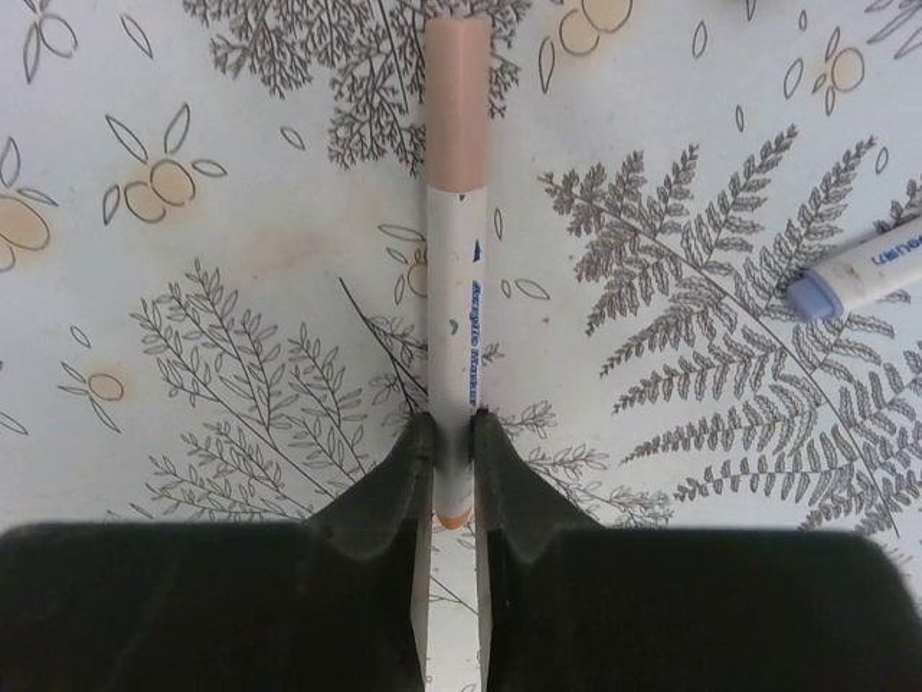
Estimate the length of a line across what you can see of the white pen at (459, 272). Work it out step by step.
Physical size ≈ 1.2 cm
Edges: (428, 272), (483, 273)
Size in the image = √((483 − 428)² + (273 − 272)²) = 55 px
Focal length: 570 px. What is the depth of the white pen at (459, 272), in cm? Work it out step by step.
Distance = focal length × physical size / size in the image = 570 × 1.2 / 55 = 12.4 cm
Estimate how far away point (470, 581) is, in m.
0.18
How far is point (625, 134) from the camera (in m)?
0.12
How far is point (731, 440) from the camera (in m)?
0.16
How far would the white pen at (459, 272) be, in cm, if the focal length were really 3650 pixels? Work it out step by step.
Distance = focal length × physical size / size in the image = 3650 × 1.2 / 55 = 79.6 cm
